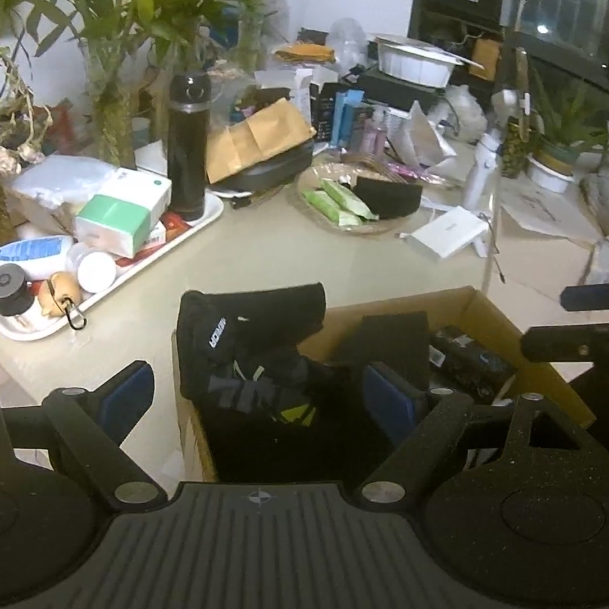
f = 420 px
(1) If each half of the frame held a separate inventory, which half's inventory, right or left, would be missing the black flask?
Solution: right
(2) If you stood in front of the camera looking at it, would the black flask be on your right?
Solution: yes
